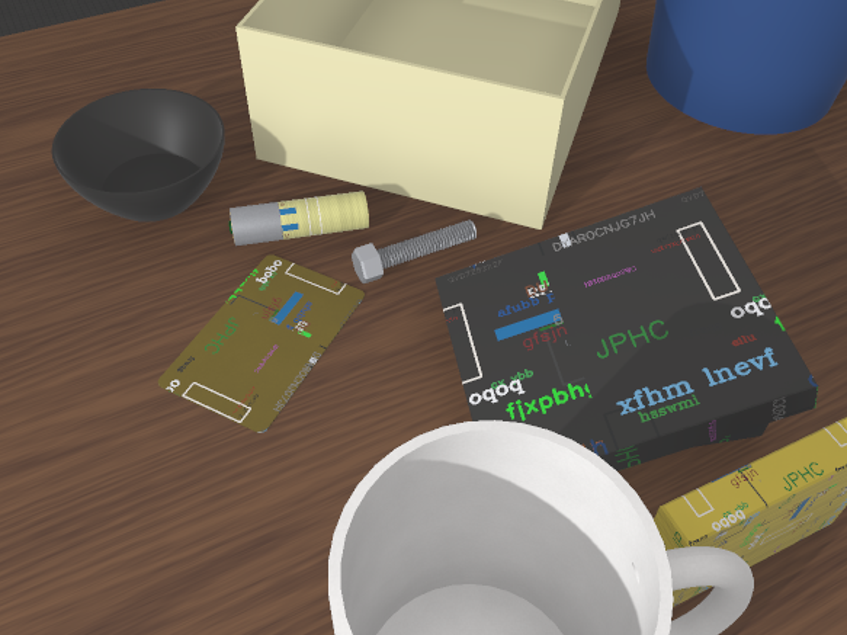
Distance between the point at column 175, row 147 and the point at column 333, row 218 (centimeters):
10.4
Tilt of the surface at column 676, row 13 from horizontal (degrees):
86
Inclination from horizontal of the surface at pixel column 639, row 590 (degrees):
90
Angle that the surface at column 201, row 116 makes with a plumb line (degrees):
18
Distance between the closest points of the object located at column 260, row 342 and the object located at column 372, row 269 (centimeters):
0.4
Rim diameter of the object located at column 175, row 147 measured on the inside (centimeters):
7.8
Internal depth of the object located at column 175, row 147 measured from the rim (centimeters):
3.0
